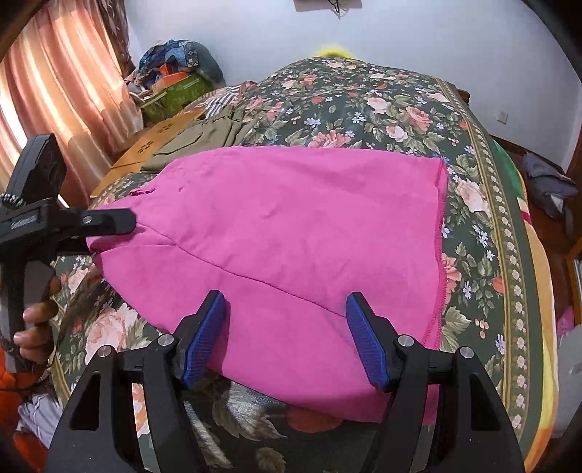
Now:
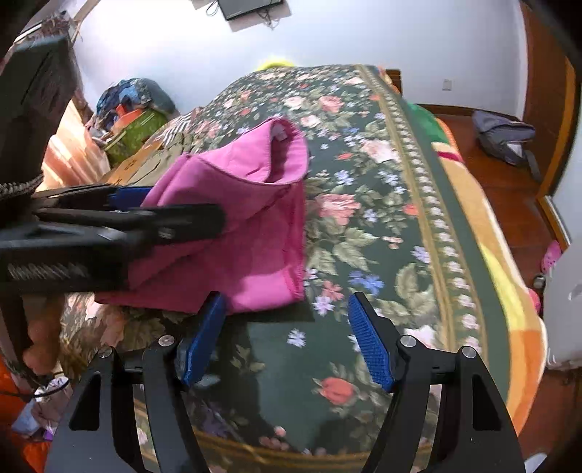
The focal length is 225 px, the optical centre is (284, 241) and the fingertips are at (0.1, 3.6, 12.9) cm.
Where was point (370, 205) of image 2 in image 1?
[468, 276]
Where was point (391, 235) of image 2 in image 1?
[481, 319]
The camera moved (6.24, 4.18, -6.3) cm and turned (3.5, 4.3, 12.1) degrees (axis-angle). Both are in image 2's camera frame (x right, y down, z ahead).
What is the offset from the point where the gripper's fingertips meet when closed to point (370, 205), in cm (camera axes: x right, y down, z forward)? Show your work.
In image 1: (468, 276)
Lens distortion: too large to triangulate
Estimated depth ≈ 21.9 cm
Right of the camera ≈ 8.9 cm
Down from the camera ≈ -3.7 cm
Offset = (right, down, depth) − fingertips = (8.9, -3.7, 21.9) − (0.1, 3.6, 12.9) = (8.8, -7.3, 9.0) cm
Between the fingers? no
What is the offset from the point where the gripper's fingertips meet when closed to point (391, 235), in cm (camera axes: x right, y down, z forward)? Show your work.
In image 1: (481, 319)
Lens distortion: too large to triangulate
Estimated depth ≈ 19.4 cm
Right of the camera ≈ 10.0 cm
Down from the camera ≈ -0.5 cm
Offset = (right, down, depth) − fingertips = (10.0, -0.5, 19.4) − (0.1, 3.6, 12.9) = (9.9, -4.1, 6.5) cm
Between the fingers? no
